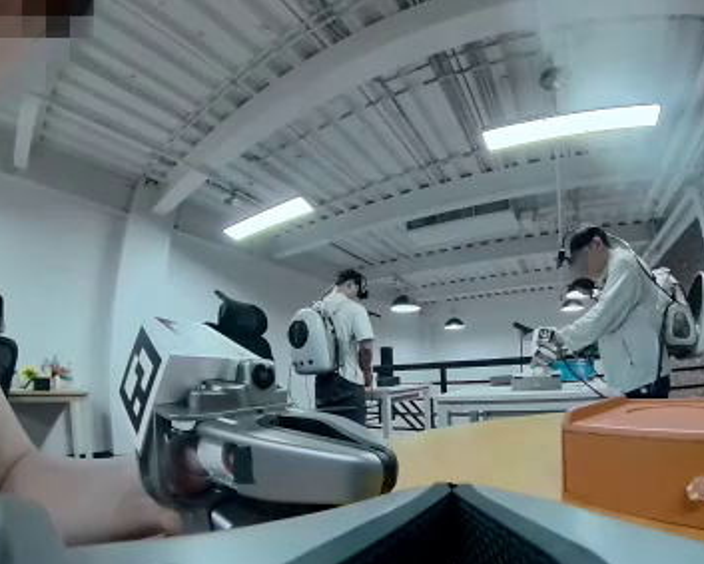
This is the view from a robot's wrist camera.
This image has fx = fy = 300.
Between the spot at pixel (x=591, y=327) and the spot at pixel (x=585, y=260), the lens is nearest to the spot at pixel (x=591, y=327).
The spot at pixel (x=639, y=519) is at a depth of 0.143 m.
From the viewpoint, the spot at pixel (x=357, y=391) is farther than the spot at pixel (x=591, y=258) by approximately 0.899 m.
